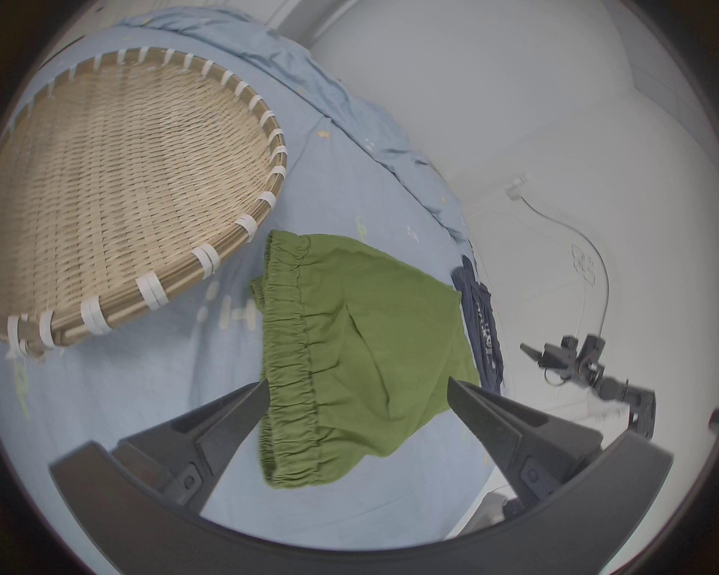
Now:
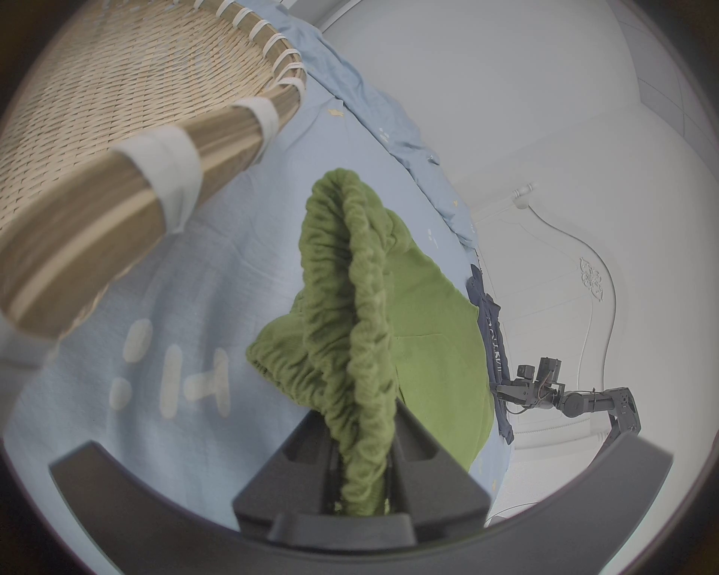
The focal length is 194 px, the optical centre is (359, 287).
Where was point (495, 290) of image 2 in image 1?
[489, 279]
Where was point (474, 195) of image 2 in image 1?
[470, 189]
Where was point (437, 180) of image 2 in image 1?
[422, 180]
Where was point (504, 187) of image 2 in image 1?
[499, 180]
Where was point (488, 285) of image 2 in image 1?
[483, 274]
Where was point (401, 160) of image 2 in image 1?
[386, 166]
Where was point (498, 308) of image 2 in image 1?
[488, 295]
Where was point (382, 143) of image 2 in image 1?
[367, 152]
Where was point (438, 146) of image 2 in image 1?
[433, 143]
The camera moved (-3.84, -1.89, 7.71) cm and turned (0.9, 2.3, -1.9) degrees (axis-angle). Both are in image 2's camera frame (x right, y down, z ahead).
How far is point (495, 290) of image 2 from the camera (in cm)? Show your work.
In image 1: (489, 279)
Lens distortion: too large to triangulate
Depth ~ 92.0 cm
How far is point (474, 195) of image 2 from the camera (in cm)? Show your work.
In image 1: (470, 189)
Lens distortion: too large to triangulate
Depth ~ 131.0 cm
